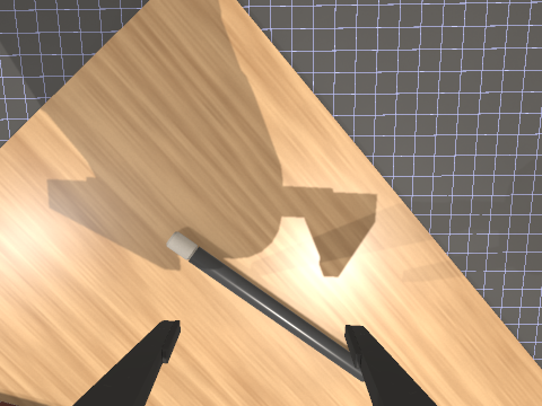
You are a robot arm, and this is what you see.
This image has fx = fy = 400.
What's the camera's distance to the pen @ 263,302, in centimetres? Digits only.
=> 18.5
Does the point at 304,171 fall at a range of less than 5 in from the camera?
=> No
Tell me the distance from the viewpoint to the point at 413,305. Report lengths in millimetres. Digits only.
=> 193
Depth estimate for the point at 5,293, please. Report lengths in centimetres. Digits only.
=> 19.6
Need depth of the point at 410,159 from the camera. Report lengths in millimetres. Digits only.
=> 182
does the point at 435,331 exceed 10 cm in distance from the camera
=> Yes
